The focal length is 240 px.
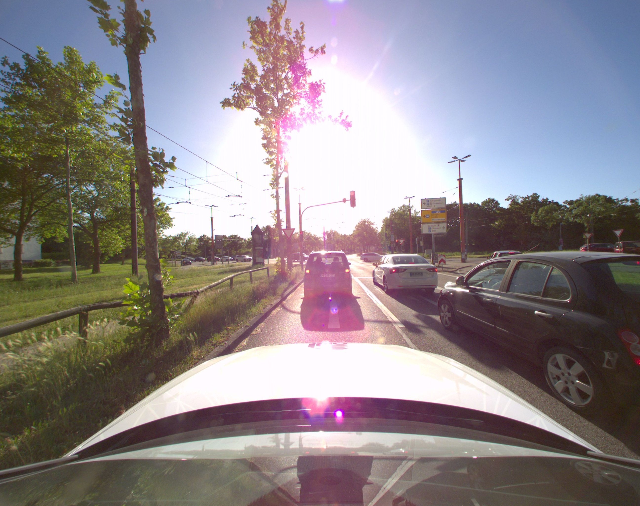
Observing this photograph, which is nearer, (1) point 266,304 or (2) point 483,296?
(2) point 483,296

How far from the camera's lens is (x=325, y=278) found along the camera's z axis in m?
7.98

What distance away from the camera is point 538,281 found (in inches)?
125

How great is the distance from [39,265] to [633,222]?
10935cm

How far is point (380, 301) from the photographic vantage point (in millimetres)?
7400

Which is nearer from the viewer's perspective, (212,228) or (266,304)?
(266,304)

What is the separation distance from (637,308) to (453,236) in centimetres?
6955

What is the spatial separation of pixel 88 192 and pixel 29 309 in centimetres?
2864

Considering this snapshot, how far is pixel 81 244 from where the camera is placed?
35198mm

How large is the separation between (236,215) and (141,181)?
19.6 metres

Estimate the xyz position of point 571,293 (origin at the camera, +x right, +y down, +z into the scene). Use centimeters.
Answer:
(251, 42, 243)

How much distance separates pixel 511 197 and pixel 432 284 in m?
73.0

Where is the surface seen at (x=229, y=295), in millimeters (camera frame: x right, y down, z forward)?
(-2862, 1308, 7191)

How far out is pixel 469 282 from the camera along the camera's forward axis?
4.12m

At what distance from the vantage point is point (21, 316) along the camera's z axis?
6042 mm

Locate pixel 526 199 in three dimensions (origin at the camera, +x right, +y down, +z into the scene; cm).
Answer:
(5172, -1322, 6130)

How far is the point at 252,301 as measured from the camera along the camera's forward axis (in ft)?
21.9

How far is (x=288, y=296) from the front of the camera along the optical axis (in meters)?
8.45

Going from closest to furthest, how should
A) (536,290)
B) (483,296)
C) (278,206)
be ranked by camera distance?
(536,290) < (483,296) < (278,206)

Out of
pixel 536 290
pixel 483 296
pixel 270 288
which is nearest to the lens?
pixel 536 290

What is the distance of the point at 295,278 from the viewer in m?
12.9

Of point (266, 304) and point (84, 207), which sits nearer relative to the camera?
point (266, 304)

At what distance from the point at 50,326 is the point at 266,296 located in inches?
188
